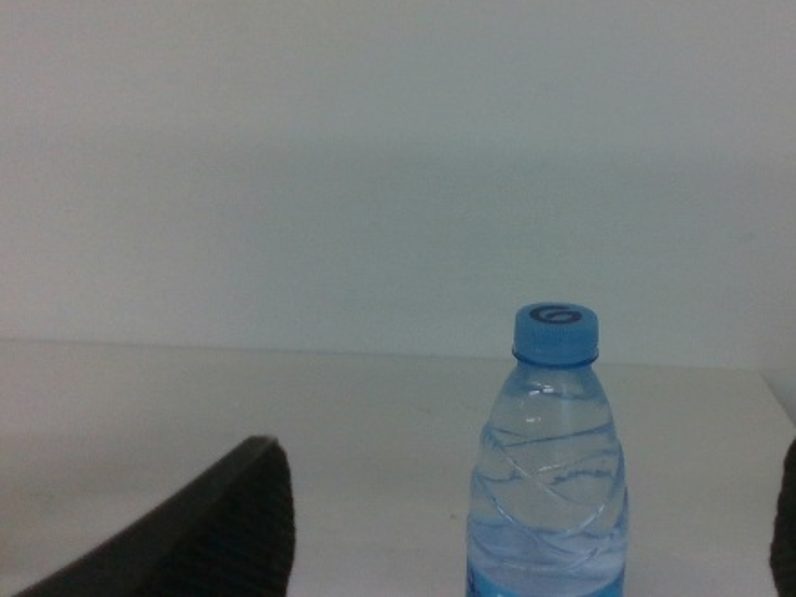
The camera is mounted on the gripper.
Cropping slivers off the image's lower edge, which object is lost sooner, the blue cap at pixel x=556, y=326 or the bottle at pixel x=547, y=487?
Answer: the bottle
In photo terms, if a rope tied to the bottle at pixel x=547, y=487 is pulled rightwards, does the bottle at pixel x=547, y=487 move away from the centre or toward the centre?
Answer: away from the centre
